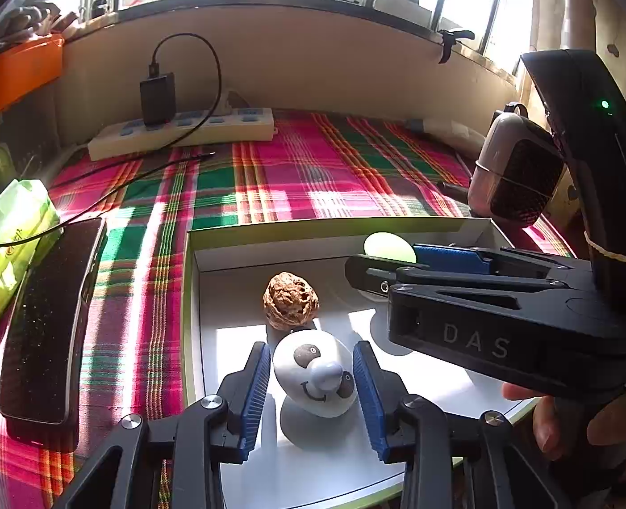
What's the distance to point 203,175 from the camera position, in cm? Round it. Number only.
25
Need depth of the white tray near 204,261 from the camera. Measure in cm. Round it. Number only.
16
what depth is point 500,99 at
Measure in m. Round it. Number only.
0.47
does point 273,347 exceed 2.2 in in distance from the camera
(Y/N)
Y
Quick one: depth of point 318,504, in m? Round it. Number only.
0.09
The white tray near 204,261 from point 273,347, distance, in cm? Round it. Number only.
7
